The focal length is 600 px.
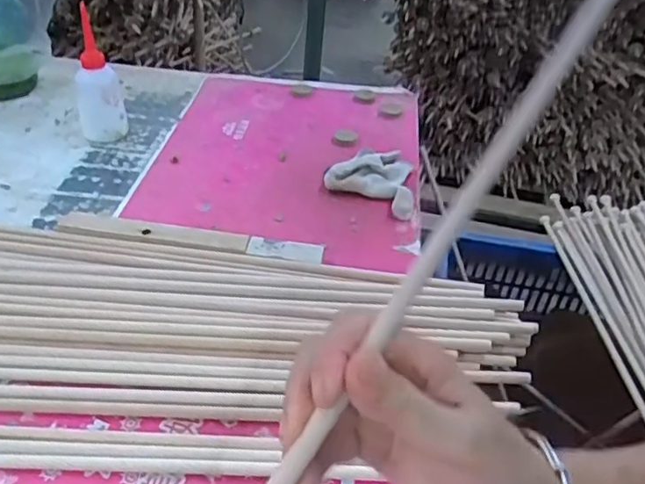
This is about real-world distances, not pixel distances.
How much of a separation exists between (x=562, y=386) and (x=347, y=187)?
0.775 meters

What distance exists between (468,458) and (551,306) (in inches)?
38.36

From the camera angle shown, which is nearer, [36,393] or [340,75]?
[36,393]

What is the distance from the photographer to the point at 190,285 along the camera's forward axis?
1.877 ft

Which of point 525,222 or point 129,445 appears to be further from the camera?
point 525,222

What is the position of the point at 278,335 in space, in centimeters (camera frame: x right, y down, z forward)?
(-3.9, 8.3, 53.5)

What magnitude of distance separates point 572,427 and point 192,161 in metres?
0.808

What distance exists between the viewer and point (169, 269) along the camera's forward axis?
1.948ft

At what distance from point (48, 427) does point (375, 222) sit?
0.400 metres

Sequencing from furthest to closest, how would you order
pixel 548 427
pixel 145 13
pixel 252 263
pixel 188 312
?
pixel 145 13, pixel 548 427, pixel 252 263, pixel 188 312

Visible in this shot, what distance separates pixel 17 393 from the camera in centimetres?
48.7

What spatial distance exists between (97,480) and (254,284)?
0.218m

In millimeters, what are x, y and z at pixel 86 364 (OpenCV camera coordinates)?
(-202, 105, 510)

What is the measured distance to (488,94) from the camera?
5.335 feet

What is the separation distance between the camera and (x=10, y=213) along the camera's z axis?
682mm

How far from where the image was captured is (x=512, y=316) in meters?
0.572

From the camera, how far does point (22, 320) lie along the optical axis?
1.749 feet

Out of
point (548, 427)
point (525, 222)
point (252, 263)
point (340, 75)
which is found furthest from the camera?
point (340, 75)

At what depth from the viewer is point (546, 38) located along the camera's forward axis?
149.2cm

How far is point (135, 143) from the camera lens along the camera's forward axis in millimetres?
812

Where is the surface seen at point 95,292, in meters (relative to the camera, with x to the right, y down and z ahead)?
(-0.215, 0.047, 0.562)

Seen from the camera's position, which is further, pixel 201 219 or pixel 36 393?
pixel 201 219

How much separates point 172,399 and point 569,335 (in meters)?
0.994
